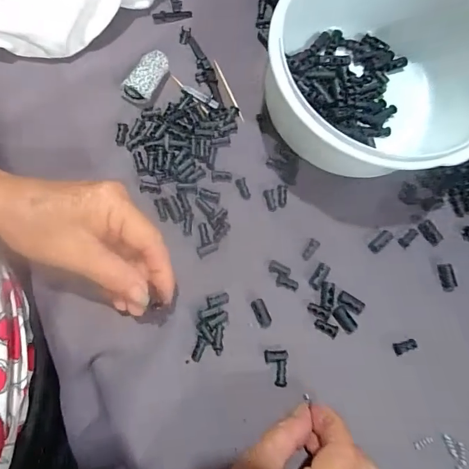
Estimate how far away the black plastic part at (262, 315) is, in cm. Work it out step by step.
Edge pixels: (255, 299), (267, 327)
Actual span ≈ 2.3 cm
Apparent span = √((267 − 255)² + (327 − 299)²) = 30 px
Focal length ≈ 380 px
Depth = focal length × actual span ÷ apparent span = 380 × 2.3 ÷ 30 = 29.1 cm
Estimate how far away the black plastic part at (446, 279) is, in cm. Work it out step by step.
Edge pixels: (443, 263), (451, 291)
Actual span ≈ 2.2 cm
Apparent span = √((451 − 443)² + (291 − 263)²) = 29 px
Depth = focal length × actual span ÷ apparent span = 380 × 2.2 ÷ 29 = 28.8 cm
